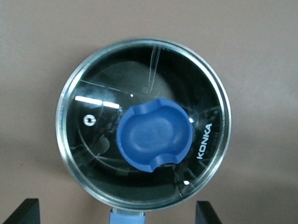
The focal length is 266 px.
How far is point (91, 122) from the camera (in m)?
0.26
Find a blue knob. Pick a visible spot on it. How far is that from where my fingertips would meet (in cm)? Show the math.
Where the fingertips would meet: pixel (118, 215), depth ~ 16.4 cm
Blue knob: pixel (153, 134), depth ~ 21.3 cm
Ahead = object depth - fingertip depth = 21.3 - 16.4 = 4.9 cm
Right of the fingertips ~ 2.5 cm
Down from the fingertips ~ -4.7 cm
Straight-line distance = sqrt(ahead**2 + right**2 + down**2) = sqrt(4.9**2 + 2.5**2 + (-4.7)**2) = 7.2 cm
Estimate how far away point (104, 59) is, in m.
0.26
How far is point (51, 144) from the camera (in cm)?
33.6
